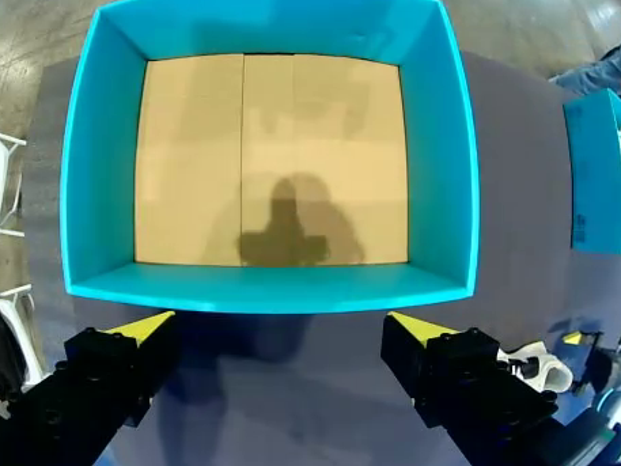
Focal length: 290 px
[request] I need to know if the box at [271, 285] is closer than 10 cm to the camera. Write 1 for yes and 0 for no.
[reply] 0
[request] Find the depth of the surface at [140, 55]. [centimetres] Roughly is fine. Digits only.
[reply] 28
[request] Camera distance of the surface at [341, 249]? [centimetres] Roughly is fine. Digits only.
[reply] 35
[request] For this image, determine the depth of the surface at [196, 182]. [centimetres] Roughly is fine. Digits only.
[reply] 33
[request] Depth ordering question: the surface at [358, 268] in front of the surface at [124, 280] relative to the camera? Write 1 for yes and 0 for no.
[reply] 0
